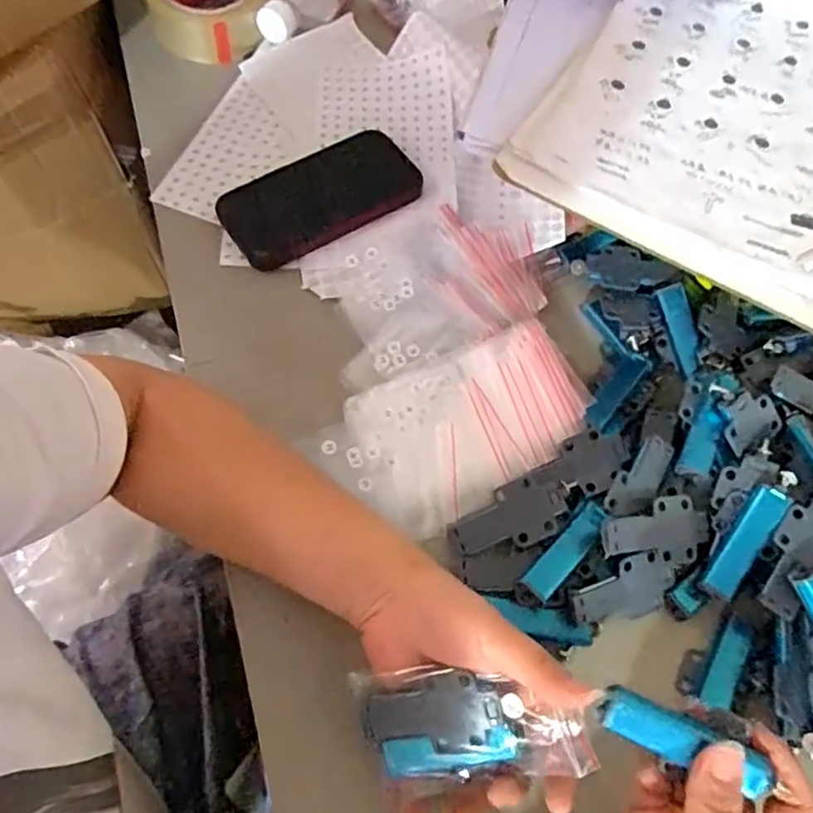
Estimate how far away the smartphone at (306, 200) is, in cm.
52.5
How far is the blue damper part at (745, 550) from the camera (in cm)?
40.4
